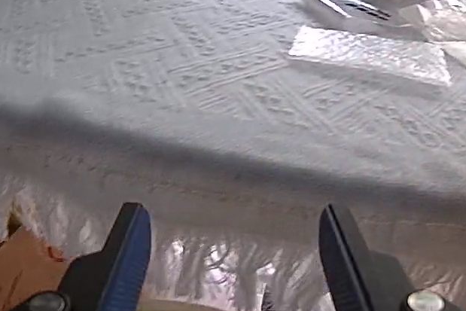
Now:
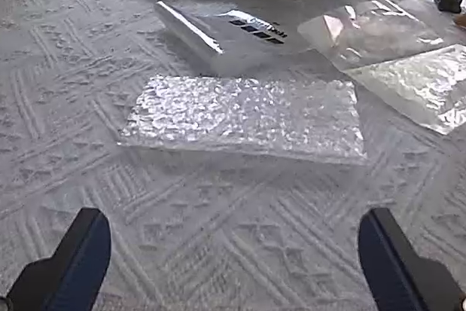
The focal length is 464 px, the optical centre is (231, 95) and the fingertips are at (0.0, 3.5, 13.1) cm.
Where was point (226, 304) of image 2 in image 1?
[374, 138]
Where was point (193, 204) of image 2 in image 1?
[345, 93]
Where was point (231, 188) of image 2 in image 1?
[367, 89]
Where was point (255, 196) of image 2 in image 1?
[383, 95]
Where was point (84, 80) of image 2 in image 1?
[249, 24]
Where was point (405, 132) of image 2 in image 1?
out of view
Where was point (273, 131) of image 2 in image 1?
[391, 62]
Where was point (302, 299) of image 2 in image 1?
[418, 143]
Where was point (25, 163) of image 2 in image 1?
[224, 62]
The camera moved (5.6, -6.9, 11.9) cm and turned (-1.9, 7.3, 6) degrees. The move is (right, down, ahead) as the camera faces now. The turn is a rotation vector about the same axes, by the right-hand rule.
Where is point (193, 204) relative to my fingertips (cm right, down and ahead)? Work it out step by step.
Same point in image 1: (345, 93)
Lens distortion: small
Corrected for the turn = (345, 93) rotated by (1.9, -7.3, -6) degrees = (282, 69)
Disparity in y = 69 - 204 = -135 px
Pixels from centre = 69 - 95 = -26 px
Depth = (focal length * move down - pixels from centre * move ahead) / disparity = (464 * (-6.9) - (-26) * 11.9) / (-135) = (-3201.6 - (-309.4)) / (-135) = -2892.2 / (-135) = 21.4 cm
Right of the camera = (x - centre x) * depth / focal length = (193 - 231) * 21.4 / 464 = -1.8 cm
Down from the camera = (y - centre y) * depth / focal length = (204 - 95) * 21.4 / 464 = 5.0 cm
Offset = (right, down, depth) - fingertips = (-1.8, 5.0, 21.4) - (0.0, 3.5, 13.1) = (-1.8, 1.5, 8.3) cm
Is that point where the fingertips would close? no
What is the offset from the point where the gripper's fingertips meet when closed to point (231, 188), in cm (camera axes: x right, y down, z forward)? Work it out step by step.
Same point in image 1: (367, 89)
Lens distortion: small
Corrected for the turn = (367, 89) rotated by (1.9, -7.3, -6) degrees = (303, 63)
Disparity in y = 63 - 188 = -125 px
Pixels from centre = 63 - 95 = -32 px
Depth = (focal length * move down - pixels from centre * move ahead) / disparity = (464 * (-6.9) - (-32) * 11.9) / (-125) = (-3201.6 - (-380.8)) / (-125) = -2820.8 / (-125) = 22.6 cm
Right of the camera = (x - centre x) * depth / focal length = (231 - 231) * 22.6 / 464 = 0.0 cm
Down from the camera = (y - centre y) * depth / focal length = (188 - 95) * 22.6 / 464 = 4.5 cm
Offset = (right, down, depth) - fingertips = (0.0, 4.5, 22.6) - (0.0, 3.5, 13.1) = (0.0, 1.0, 9.5) cm
Is that point where the fingertips would close? no
